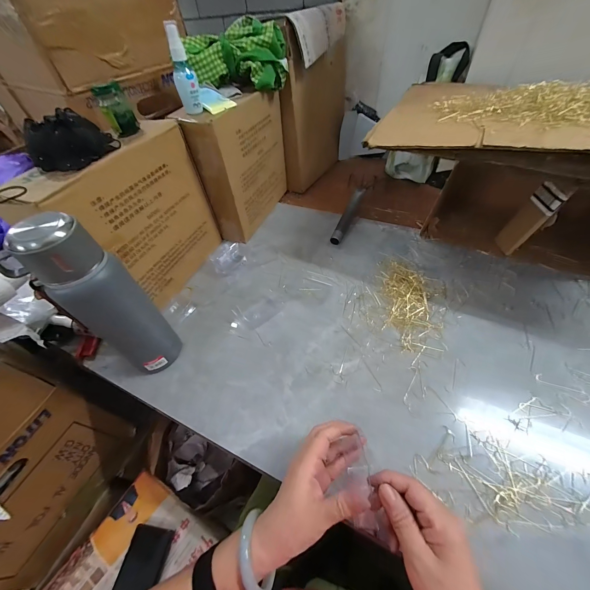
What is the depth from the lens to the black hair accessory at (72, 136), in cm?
37.2
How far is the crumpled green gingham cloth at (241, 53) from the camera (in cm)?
54.9
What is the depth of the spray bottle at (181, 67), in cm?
45.3
